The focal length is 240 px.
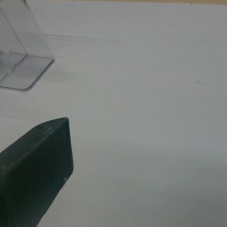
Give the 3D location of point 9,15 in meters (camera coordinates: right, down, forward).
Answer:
(-0.097, -0.093, 0.246)

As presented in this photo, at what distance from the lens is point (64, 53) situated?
1.022 ft

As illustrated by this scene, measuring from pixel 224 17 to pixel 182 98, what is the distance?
6.06 inches

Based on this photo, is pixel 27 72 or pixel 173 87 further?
pixel 27 72

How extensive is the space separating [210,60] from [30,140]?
223 millimetres

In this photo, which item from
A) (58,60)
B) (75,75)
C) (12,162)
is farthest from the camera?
(58,60)

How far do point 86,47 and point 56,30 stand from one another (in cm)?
7.5

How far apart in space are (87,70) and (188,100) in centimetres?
12.2

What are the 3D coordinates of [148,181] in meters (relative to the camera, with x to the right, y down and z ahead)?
(0.026, 0.051, 0.177)

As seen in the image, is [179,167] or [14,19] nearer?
[179,167]

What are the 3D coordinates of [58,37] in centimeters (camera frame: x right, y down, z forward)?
(-7.3, -10.3, 34.0)

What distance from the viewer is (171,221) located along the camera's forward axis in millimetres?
155

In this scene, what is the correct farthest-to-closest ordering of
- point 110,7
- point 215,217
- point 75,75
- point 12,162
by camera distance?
point 110,7 > point 75,75 > point 215,217 > point 12,162

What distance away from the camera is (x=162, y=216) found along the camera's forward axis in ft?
0.520

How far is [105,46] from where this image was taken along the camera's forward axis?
0.998ft

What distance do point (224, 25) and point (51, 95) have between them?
224mm

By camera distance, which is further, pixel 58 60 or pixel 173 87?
pixel 58 60

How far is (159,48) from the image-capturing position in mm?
278

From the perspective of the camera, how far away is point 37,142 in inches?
2.96

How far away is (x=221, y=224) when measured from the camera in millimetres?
145

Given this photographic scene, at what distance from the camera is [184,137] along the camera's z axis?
19.3cm

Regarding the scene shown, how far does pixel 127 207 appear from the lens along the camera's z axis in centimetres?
16.9
